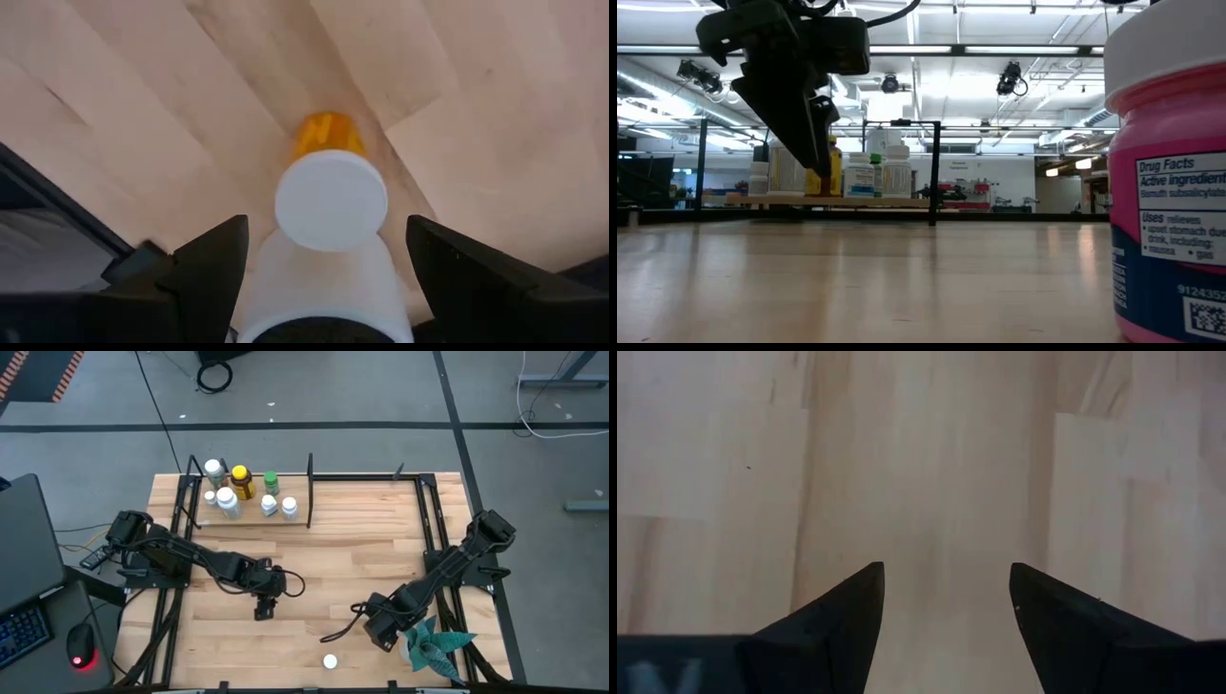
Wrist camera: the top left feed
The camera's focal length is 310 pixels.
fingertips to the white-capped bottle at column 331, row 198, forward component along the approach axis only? approx. 0.7 centimetres
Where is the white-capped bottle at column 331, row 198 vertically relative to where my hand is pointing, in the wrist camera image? 0.8 centimetres up
